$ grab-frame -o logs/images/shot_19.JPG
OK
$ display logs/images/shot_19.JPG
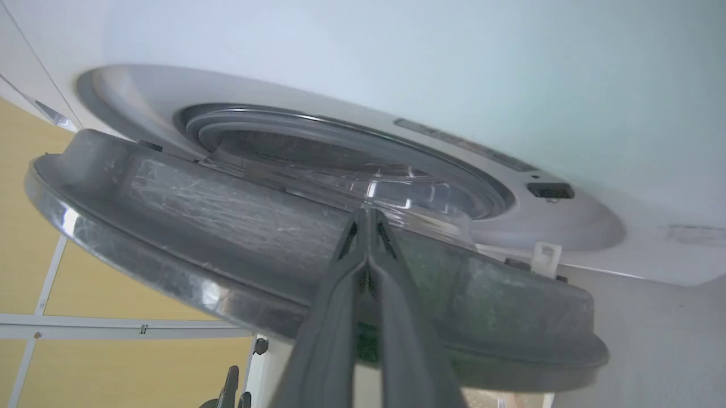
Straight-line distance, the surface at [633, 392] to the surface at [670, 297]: 0.17 m.
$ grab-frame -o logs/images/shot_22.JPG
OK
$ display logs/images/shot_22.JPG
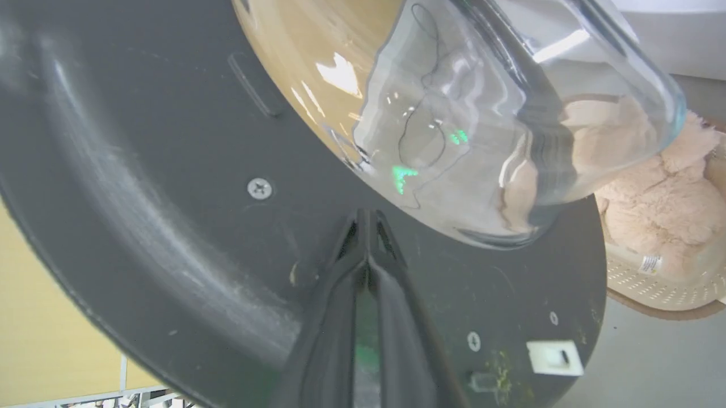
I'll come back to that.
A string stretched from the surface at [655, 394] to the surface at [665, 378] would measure 0.03 m.
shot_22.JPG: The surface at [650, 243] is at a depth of 0.36 m.
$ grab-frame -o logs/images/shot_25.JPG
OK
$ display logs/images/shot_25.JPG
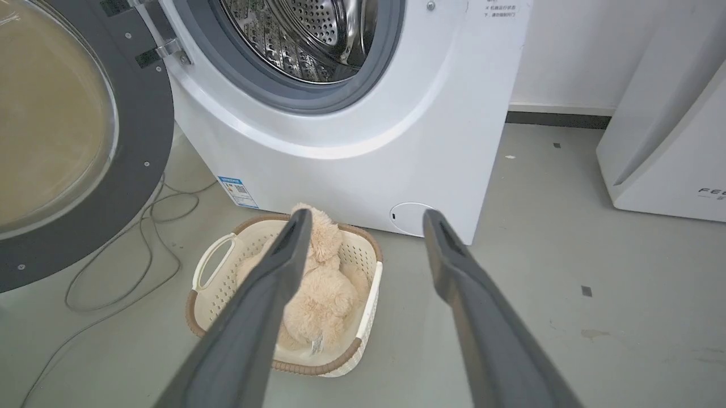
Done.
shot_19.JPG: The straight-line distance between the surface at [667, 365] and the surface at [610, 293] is 0.13 m.
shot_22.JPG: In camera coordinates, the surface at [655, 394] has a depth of 0.40 m.
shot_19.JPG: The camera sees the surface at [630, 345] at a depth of 0.45 m.
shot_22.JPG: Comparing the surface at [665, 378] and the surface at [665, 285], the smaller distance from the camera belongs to the surface at [665, 285].
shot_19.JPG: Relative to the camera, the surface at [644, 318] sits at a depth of 0.44 m.
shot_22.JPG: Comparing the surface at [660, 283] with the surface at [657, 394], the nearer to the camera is the surface at [660, 283].
